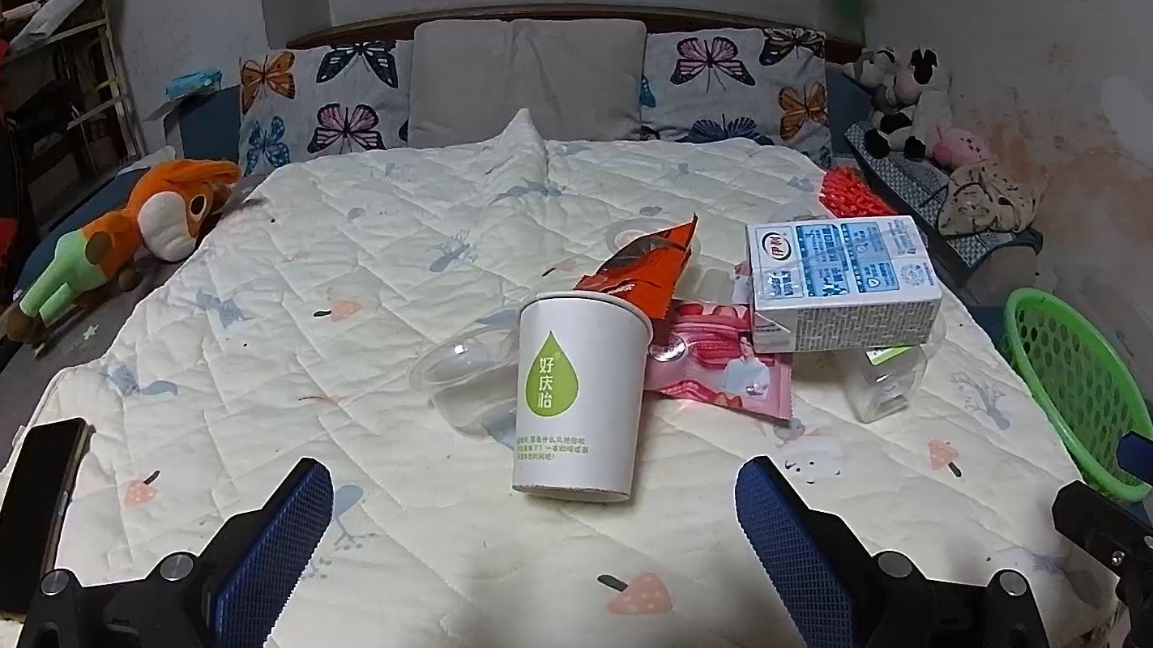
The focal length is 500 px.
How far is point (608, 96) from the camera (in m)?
1.10
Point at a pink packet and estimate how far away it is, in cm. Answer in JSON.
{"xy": [703, 357], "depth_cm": 25.7}
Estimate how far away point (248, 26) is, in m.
1.19
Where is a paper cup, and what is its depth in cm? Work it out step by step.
Location: (582, 357)
Edges: (517, 393), (640, 398)
Apparent size = sqrt((640 - 517)**2 + (398 - 393)**2) = 123 px
Physical size ~ 5.4 cm
Distance from the camera = focal length * physical size / apparent size = 500 * 5.4 / 123 = 22.0 cm
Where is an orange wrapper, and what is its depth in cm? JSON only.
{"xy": [641, 273], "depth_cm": 26.8}
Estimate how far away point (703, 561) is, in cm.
19.8
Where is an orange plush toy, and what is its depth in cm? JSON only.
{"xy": [168, 207], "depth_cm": 41.8}
